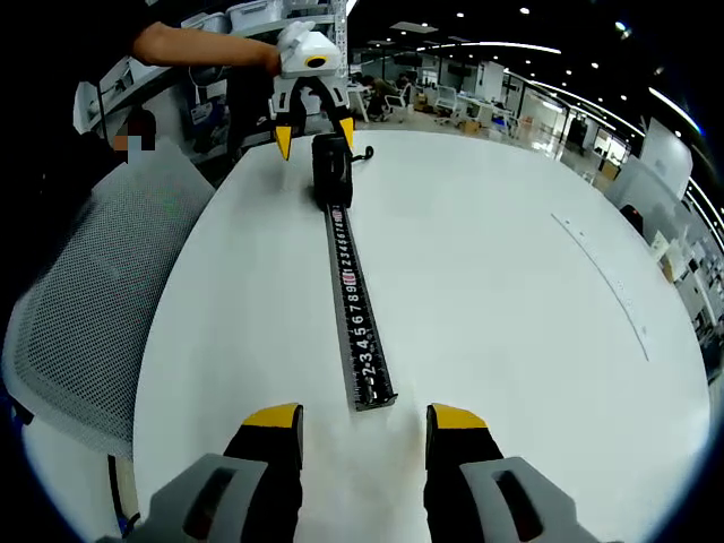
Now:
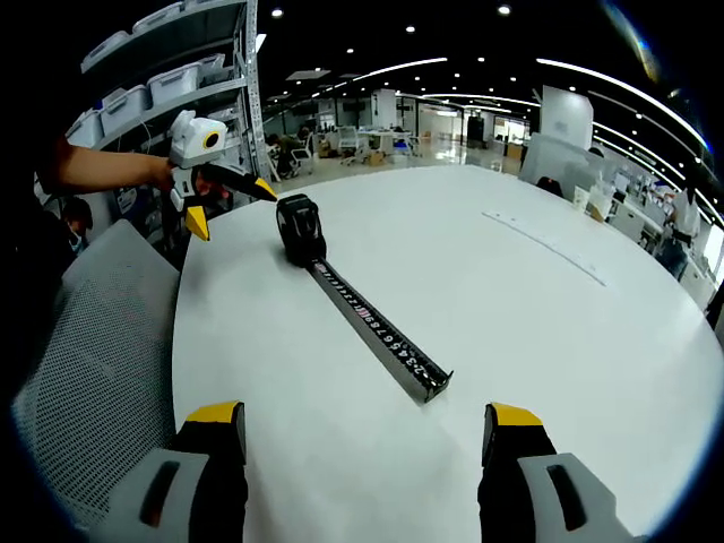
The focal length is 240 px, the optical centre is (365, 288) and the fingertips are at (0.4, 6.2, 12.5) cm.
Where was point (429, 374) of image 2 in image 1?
[376, 381]
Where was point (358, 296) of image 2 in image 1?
[355, 258]
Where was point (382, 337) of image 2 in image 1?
[352, 316]
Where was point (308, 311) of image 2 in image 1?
[303, 260]
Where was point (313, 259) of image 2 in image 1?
[335, 205]
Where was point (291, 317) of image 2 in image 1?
[283, 260]
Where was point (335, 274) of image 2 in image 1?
[347, 226]
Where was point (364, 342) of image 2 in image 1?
[335, 314]
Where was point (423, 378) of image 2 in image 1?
[367, 383]
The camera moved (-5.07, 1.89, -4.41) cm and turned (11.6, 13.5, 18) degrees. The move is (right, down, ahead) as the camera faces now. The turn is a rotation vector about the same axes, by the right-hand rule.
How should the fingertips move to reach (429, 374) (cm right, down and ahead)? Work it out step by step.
In image 1: (376, 381)
Lens distortion: small
With the camera's turn undone = (376, 381) rotated by (-11.6, -13.5, -18) degrees = (358, 442)
Parallax in x = 358 - 429 = -71 px
Pixels from centre = 358 - 365 = -7 px
Depth = (focal length × move right - pixels from centre × move ahead) / parallax = (240 × (-5.07) - (-7) × (-4.41)) / (-71) = (-1216.8 - 30.87) / (-71) = -1247.67 / (-71) = 17.6 cm
Right of the camera ≈ 5.1 cm
Down from the camera ≈ 6.8 cm
From the fingertips = (right, down, depth) - fingertips = (5.1, 6.8, 17.6) - (0.4, 6.2, 12.5) = (4.7, 0.6, 5.1) cm
Between the fingers? no
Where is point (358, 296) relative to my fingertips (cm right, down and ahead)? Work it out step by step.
In image 1: (355, 258)
Lens distortion: small
With the camera's turn undone = (355, 258) rotated by (-11.6, -13.5, -18) degrees = (296, 320)
Parallax in x = 296 - 358 = -62 px
Pixels from centre = 296 - 365 = -69 px
Depth = (focal length × move right - pixels from centre × move ahead) / parallax = (240 × (-5.07) - (-69) × (-4.41)) / (-62) = (-1216.8 - 304.29) / (-62) = -1521.09 / (-62) = 24.5 cm
Right of the camera = (x - centre x) × depth / focal length = (358 - 365) × 24.5 / 240 = -0.7 cm
Down from the camera = (y - centre y) × depth / focal length = (296 - 288) × 24.5 / 240 = 0.8 cm
From the fingertips = (right, down, depth) - fingertips = (-0.7, 0.8, 24.5) - (0.4, 6.2, 12.5) = (-1.1, -5.4, 12.0) cm
Between the fingers? no
